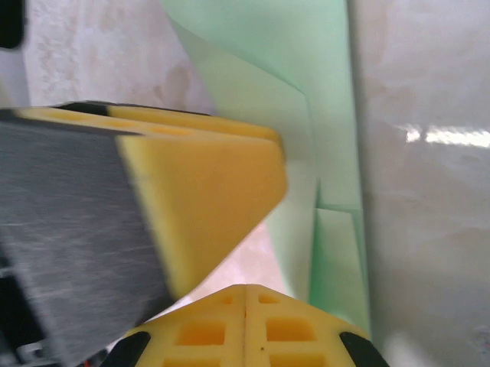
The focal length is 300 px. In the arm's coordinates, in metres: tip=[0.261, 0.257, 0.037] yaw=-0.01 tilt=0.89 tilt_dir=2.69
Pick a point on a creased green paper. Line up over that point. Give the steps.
Creased green paper: pixel (271, 59)
Spot straight below the gripper: (297, 278)
Gap right in the image ≈ -0.011 m
Gap up in the image ≈ 0.078 m
Image right, in the arm's axes = (cos(yaw), sin(yaw)) = (cos(-0.01), sin(-0.01)) = (1.000, -0.010)
Image up, in the arm's axes = (-sin(yaw), cos(yaw)) = (0.010, 1.000)
Move = gap right * image right + gap up * image up = -0.011 * (1.000, -0.010) + 0.078 * (0.010, 1.000) = (-0.010, 0.078) m
Goal = tip + move = (0.261, 0.257) + (-0.010, 0.078) = (0.251, 0.335) m
Length of the move = sqrt((-0.010)^2 + 0.078^2) = 0.079 m
Lined up to begin with (within 0.02 m)? 0.079 >= 0.02, so no
